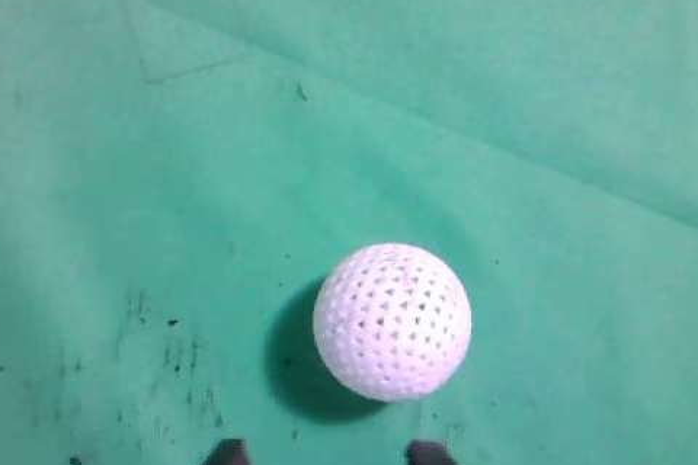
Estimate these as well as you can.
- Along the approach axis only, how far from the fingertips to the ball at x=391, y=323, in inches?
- about 2.0 inches
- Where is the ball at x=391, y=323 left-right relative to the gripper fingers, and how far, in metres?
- right by 0.018 metres
